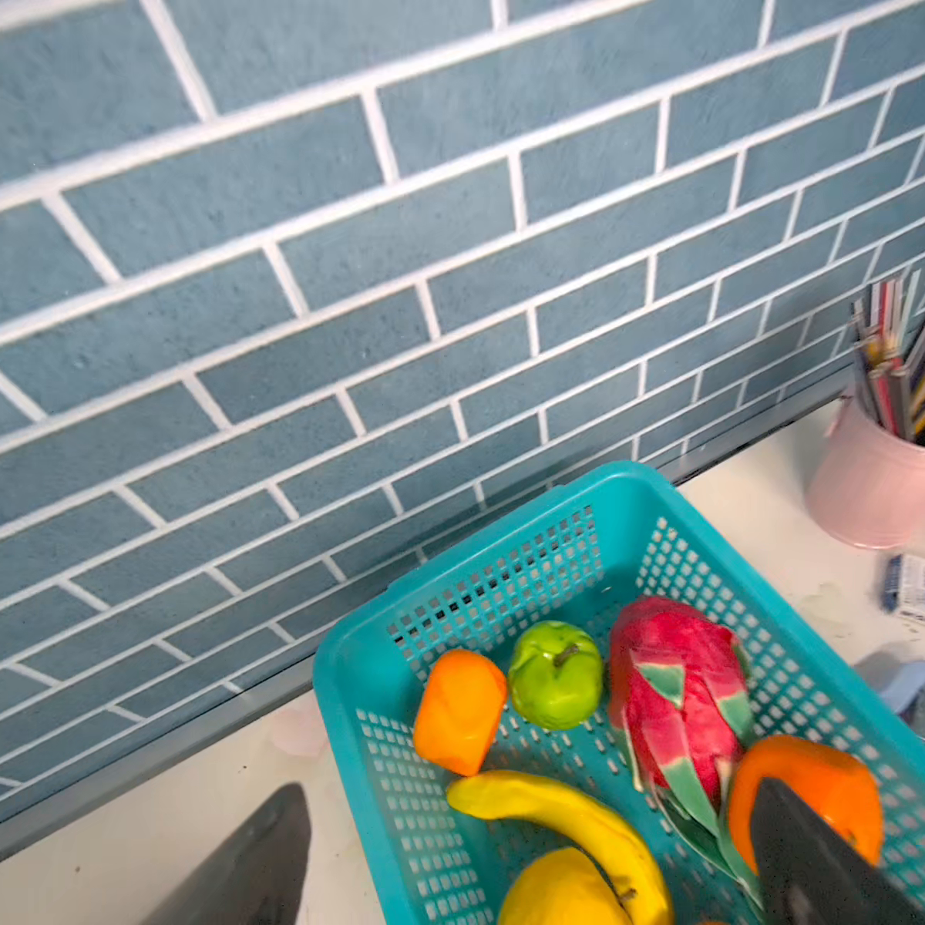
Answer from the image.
To find the dragon fruit at x=677, y=708 in the image after spotting the orange at x=465, y=691, should I look right or left?
right
An arrow in the image starts at the dragon fruit at x=677, y=708 and ends at the orange at x=465, y=691. Ignoring vertical movement, which way does it point, right or left?
left
If you stood in front of the camera facing into its lens, which hand would be on the side of the basket at x=610, y=537: left or right?
left
